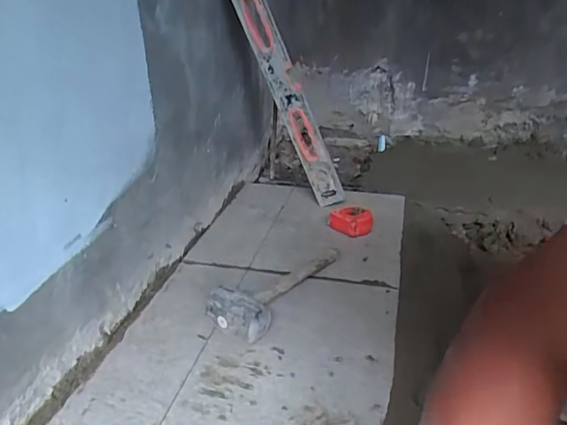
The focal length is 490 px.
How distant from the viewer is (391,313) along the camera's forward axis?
750mm

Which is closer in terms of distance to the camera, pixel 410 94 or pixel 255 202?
pixel 255 202

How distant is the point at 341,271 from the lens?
2.789 ft

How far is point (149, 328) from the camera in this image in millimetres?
726

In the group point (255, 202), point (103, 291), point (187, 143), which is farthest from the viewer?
point (255, 202)

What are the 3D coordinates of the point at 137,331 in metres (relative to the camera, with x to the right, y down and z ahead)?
(-0.215, 0.176, 0.717)

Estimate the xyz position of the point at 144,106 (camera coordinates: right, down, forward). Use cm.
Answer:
(-21.2, -16.2, 74.6)

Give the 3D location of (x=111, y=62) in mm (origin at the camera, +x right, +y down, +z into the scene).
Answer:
(-234, -204, 667)

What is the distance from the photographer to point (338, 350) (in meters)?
0.680

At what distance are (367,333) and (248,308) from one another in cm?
18.3

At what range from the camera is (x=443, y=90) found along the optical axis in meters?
1.424

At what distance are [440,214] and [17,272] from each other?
2.954ft

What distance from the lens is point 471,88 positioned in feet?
4.635

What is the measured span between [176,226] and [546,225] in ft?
2.697

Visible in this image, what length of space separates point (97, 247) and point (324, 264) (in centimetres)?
37.7

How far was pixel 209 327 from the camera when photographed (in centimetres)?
71.5

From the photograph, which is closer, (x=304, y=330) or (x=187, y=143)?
(x=304, y=330)

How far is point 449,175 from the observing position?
146.6 cm

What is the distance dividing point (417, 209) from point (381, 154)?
1.163ft

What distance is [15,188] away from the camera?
52.2 cm

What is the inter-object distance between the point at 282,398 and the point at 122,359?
233mm

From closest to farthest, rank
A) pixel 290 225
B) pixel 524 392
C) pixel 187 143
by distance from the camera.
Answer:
1. pixel 524 392
2. pixel 187 143
3. pixel 290 225

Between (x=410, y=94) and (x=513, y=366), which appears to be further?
(x=410, y=94)
